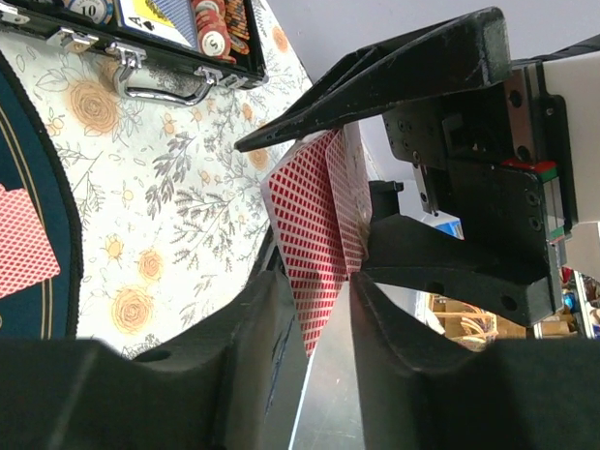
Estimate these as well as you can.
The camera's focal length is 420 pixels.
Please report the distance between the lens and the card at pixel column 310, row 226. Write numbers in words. fifteen centimetres
